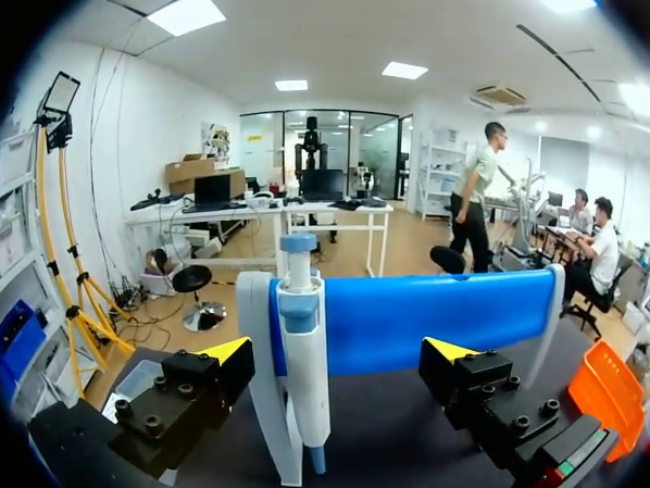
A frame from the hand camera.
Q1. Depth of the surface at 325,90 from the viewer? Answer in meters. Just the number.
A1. 4.167

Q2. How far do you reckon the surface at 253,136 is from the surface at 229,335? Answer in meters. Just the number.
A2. 5.030

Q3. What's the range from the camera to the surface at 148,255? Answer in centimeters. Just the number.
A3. 165.7

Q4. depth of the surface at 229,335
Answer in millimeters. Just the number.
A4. 1433

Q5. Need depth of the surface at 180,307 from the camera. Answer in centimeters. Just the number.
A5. 166.8

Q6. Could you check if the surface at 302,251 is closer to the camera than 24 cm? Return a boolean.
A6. True

